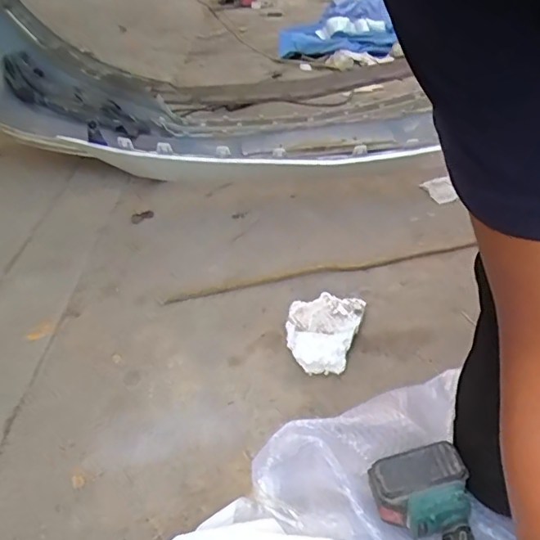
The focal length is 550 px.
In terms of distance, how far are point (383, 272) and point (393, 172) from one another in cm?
40.6

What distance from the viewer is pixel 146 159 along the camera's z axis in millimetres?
1388

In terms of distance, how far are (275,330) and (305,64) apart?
1527mm

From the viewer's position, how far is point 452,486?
650 millimetres

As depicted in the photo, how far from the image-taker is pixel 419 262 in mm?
1164

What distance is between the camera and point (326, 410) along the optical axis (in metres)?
0.845

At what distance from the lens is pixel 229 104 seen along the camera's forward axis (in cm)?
178.0

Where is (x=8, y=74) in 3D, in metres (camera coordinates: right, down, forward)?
(-0.678, -0.508, 1.429)

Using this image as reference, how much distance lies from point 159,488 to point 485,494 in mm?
432

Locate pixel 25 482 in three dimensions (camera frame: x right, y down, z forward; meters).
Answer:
(-0.340, 0.296, 0.767)

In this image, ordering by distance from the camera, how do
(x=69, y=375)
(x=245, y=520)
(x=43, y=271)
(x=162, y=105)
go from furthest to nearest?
(x=162, y=105), (x=43, y=271), (x=69, y=375), (x=245, y=520)

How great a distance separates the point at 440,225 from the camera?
1276 mm

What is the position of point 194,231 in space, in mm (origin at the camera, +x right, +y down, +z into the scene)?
(-177, -91, 1287)

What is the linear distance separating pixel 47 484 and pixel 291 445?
35.2 centimetres

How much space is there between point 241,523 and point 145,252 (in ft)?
2.350

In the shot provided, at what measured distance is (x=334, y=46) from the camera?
2.287 m

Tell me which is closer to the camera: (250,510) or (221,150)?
(250,510)

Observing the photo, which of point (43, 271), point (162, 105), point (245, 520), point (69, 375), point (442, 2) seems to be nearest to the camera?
point (442, 2)

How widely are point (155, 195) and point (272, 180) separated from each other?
306mm

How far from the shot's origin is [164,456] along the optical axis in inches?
31.86

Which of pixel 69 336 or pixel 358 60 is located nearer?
pixel 69 336

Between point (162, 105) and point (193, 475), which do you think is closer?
point (193, 475)

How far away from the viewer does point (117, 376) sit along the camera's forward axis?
927mm
